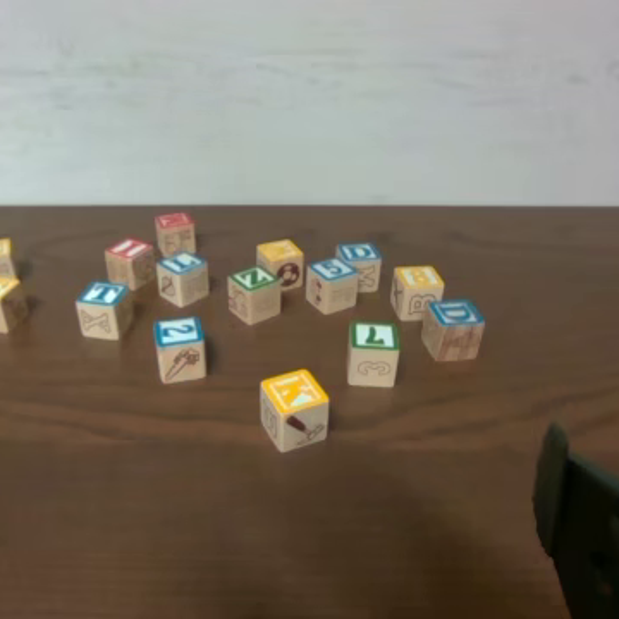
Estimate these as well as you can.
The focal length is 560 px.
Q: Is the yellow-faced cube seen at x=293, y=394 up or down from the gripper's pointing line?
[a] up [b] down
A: [b]
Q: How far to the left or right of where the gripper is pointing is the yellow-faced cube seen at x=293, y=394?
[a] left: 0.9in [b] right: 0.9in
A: [b]
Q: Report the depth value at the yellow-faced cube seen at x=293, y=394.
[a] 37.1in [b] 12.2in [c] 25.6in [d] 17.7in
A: [b]
